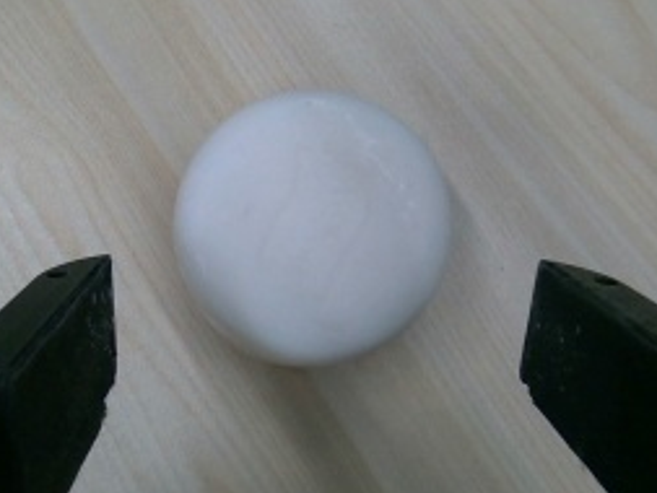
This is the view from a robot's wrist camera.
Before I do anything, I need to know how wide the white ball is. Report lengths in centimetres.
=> around 6.3 centimeters
